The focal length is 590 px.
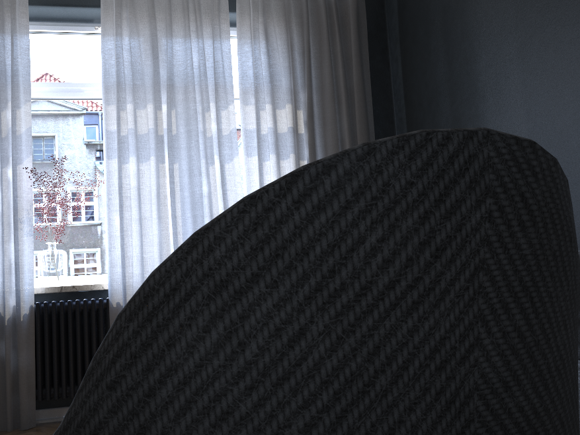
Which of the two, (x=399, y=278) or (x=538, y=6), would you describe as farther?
(x=538, y=6)

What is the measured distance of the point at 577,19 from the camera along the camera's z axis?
244 cm

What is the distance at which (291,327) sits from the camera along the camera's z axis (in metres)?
0.35

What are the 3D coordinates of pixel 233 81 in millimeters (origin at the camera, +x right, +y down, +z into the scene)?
(-418, -1011, 4393)

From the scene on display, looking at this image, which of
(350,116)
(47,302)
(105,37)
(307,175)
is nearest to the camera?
(307,175)

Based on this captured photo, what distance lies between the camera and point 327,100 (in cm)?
408

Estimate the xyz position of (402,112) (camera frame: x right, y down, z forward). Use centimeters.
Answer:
(81, -76, 424)

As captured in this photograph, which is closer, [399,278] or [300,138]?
[399,278]

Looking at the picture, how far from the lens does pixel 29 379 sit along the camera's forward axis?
137 inches

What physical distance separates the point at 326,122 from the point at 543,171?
371 cm

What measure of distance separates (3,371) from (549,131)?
10.6ft

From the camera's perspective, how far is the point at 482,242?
1.25 ft

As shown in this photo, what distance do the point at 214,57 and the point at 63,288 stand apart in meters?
1.80

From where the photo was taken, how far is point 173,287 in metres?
0.36

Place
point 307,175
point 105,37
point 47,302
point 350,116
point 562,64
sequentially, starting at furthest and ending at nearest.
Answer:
point 350,116 > point 105,37 > point 47,302 > point 562,64 > point 307,175

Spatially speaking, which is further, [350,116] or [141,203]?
[350,116]

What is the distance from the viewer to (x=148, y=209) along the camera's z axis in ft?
12.2

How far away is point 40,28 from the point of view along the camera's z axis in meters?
4.14

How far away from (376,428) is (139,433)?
0.49ft

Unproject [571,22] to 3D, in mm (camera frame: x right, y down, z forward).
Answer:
(1177, -813, 2467)

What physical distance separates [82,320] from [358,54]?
2.59 metres

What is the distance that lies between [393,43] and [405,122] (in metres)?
0.63

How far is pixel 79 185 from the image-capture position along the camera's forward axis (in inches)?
150
